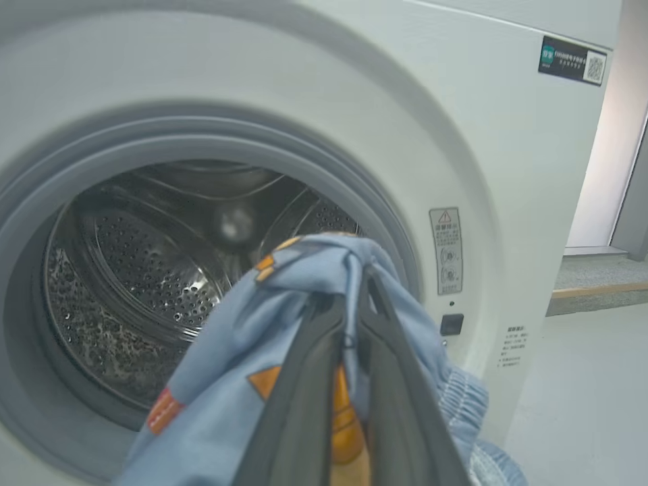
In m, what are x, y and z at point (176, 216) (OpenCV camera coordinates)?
(-0.246, -0.045, 0.586)

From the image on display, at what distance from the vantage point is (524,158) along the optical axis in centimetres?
24.3

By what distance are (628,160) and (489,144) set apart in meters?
1.736

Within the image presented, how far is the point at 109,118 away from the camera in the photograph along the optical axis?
19.6 cm

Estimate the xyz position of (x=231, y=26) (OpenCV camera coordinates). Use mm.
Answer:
(-51, -121, 187)

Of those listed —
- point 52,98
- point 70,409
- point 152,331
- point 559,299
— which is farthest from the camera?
point 559,299

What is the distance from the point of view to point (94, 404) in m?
0.323

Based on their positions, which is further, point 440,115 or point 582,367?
point 582,367

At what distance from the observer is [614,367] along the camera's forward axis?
3.124ft

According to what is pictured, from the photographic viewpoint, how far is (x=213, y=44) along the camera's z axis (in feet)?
0.623

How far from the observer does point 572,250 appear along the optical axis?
1.475 metres

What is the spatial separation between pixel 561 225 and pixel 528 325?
0.334 feet

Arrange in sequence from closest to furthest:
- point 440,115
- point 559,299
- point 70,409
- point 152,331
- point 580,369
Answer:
1. point 440,115
2. point 70,409
3. point 152,331
4. point 580,369
5. point 559,299

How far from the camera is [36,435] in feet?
0.858

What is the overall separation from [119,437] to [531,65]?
1.521ft

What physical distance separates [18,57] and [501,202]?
31.2 cm

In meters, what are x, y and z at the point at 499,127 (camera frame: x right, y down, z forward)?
(0.127, -0.084, 0.230)

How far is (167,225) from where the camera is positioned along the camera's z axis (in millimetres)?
593

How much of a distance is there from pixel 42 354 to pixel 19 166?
16.7 cm

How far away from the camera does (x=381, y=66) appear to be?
20.4cm

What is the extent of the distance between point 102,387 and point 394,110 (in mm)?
376

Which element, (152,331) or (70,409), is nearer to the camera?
(70,409)

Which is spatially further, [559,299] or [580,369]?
[559,299]
